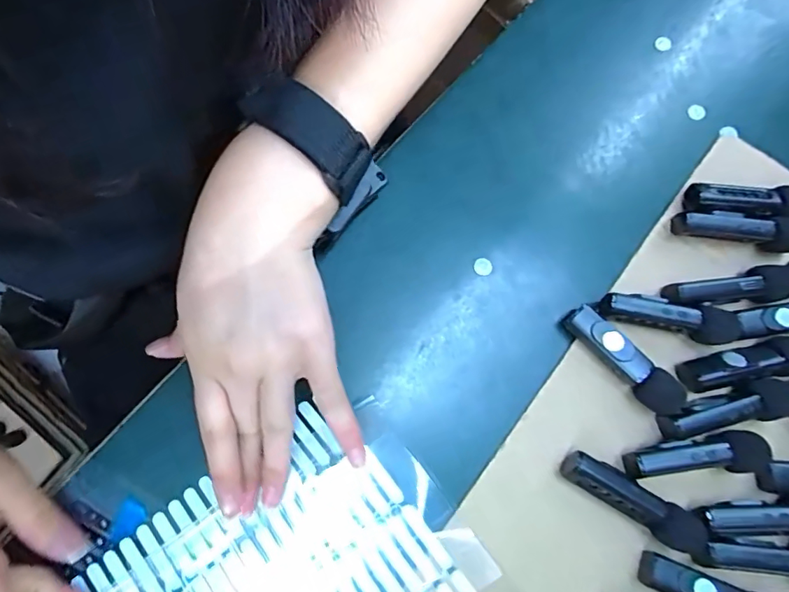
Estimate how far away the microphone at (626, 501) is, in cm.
23.5
